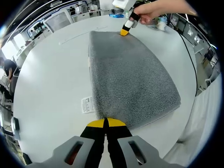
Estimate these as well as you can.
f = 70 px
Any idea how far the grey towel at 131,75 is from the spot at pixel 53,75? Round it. About 22 cm.
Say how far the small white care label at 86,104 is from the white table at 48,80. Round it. About 16 cm.
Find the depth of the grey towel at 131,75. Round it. About 15 cm.
